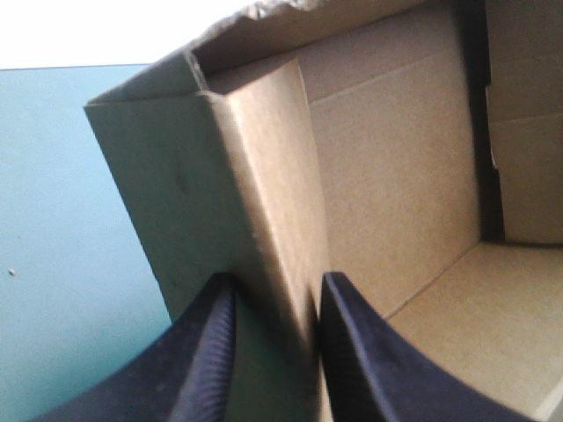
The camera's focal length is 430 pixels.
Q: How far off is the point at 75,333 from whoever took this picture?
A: Maybe 0.35 m.
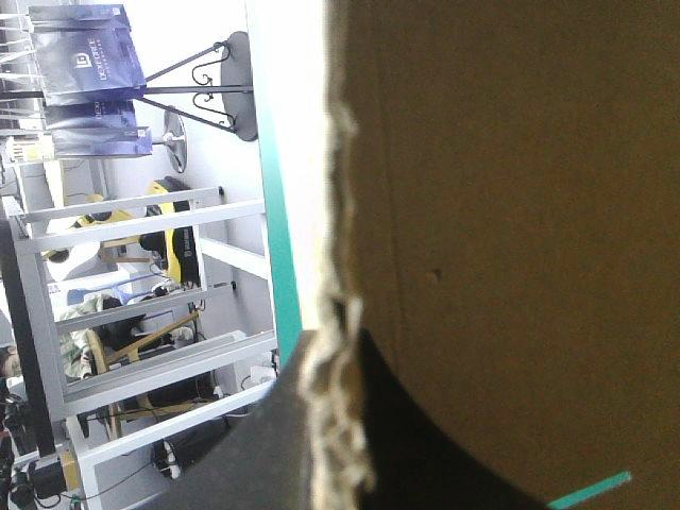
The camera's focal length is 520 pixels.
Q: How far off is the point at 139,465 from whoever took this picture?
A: Maybe 2.81 m.
